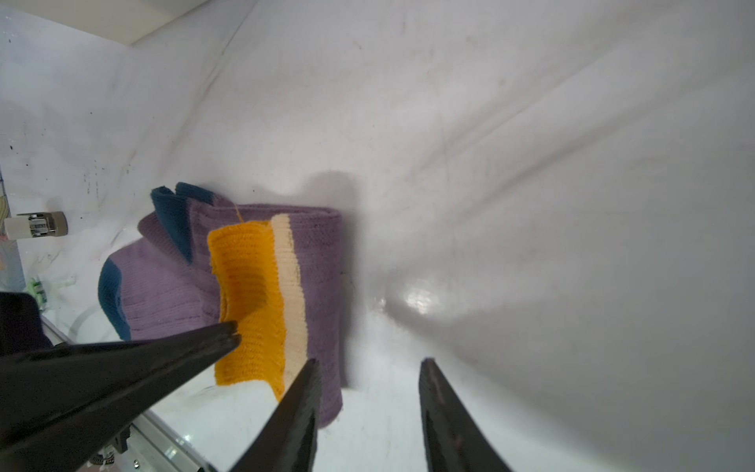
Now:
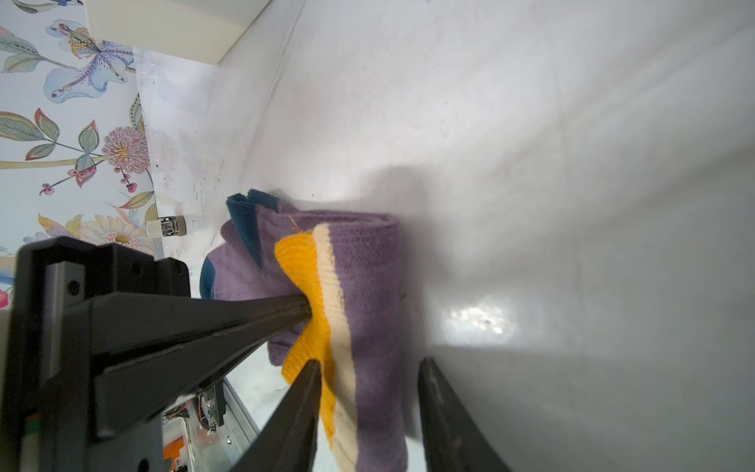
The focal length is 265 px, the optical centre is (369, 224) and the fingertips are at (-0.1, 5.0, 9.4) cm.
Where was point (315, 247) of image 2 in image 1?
[272, 234]
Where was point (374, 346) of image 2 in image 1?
[324, 309]
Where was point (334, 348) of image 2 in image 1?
[287, 317]
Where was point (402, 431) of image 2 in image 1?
[338, 378]
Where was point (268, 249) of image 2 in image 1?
[201, 242]
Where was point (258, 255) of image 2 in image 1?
[188, 249]
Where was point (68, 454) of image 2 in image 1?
out of view
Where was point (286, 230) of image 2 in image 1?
[225, 221]
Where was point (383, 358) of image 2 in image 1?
[330, 317]
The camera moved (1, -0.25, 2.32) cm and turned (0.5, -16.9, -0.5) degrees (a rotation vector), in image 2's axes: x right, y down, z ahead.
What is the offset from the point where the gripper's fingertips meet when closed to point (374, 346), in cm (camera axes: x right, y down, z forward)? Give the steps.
In image 1: (324, 309)
Lens distortion: small
Without the rotation = (324, 309) rotated by (-0.5, 16.9, 0.5) degrees = (402, 311)
Shift in y = 311 − 346 = -35 px
Pixels from centre = 311 − 224 = 87 px
Depth = (focal length × move down − pixels from centre × move ahead) / shift = (265 × (-0.25) − 87 × 2.32) / (-35) = (-66.25 − 201.84) / (-35) = -268.09 / (-35) = 7.7 cm
Right of the camera ≈ 0.2 cm
Down from the camera ≈ 3.3 cm
From the fingertips = (right, down, depth) − fingertips = (0.2, 3.3, 7.7) − (-0.1, 5.0, 9.4) = (0.3, -1.7, -1.7) cm
Is that point where the fingertips would close? no
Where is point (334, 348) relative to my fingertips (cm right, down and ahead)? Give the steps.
In image 1: (287, 317)
Lens distortion: small
Without the rotation = (287, 317) rotated by (-0.5, 16.9, 0.5) degrees = (367, 315)
Shift in x = 367 − 334 = 33 px
Pixels from centre = 367 − 369 = -2 px
Depth = (focal length × move right − pixels from centre × move ahead) / shift = (265 × 1 − (-2) × 2.32) / 33 = (265 − (-4.64)) / 33 = 269.64 / 33 = 8.2 cm
Right of the camera ≈ -1.1 cm
Down from the camera ≈ 3.6 cm
From the fingertips = (right, down, depth) − fingertips = (-1.1, 3.6, 8.2) − (-0.1, 5.0, 9.4) = (-1.0, -1.4, -1.2) cm
Is that point where the fingertips would close? no
